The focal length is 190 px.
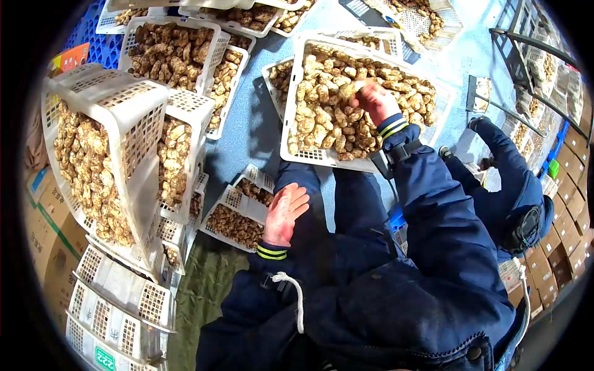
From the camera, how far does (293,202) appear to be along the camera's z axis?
1.457 ft

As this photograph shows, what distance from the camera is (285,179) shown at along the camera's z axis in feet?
2.20

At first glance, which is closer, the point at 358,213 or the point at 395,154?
the point at 395,154

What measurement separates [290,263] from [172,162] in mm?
366

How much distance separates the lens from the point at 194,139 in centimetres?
29.3

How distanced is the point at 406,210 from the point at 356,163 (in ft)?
0.83

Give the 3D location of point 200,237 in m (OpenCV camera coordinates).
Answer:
(-0.855, 0.400, 1.257)

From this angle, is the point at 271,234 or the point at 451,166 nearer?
the point at 271,234

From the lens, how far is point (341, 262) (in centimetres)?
39.2

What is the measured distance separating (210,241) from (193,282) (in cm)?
39.9

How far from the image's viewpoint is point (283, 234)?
0.38 metres

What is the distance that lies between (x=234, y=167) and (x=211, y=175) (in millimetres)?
195

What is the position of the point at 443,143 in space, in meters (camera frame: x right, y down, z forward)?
(0.917, -0.290, 1.069)

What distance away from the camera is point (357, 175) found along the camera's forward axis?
712 mm

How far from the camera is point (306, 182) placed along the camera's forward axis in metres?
0.66

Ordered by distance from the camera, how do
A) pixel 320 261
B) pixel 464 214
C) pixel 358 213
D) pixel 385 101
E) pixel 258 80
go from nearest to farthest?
pixel 464 214, pixel 385 101, pixel 320 261, pixel 358 213, pixel 258 80

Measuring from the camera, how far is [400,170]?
0.36 m

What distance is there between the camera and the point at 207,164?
1090 mm

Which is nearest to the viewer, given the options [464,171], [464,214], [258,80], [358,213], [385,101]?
[464,214]

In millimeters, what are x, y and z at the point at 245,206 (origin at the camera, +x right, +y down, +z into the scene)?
(-345, 111, 964)

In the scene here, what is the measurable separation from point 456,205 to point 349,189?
0.42 metres

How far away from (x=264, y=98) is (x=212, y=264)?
1237mm

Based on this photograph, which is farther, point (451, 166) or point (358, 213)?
point (451, 166)
